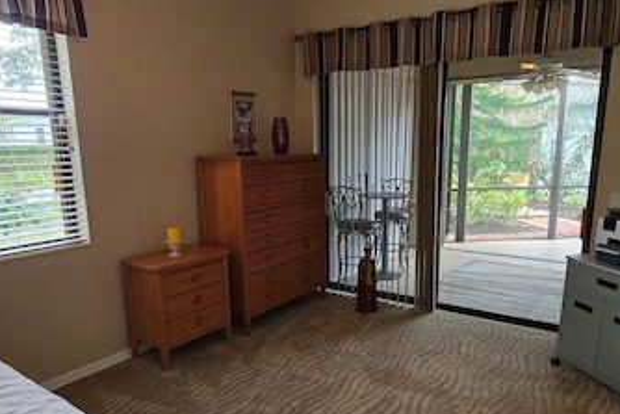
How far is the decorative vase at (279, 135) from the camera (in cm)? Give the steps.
Endpoints: (280, 116), (280, 155)
Actual span ≈ 31.2 cm
Span in the image = 155 − 116 = 39 px
Focal length ≈ 470 px
Depth = focal length × actual span / span in the image = 470 × 31.2 / 39 = 376.0 cm
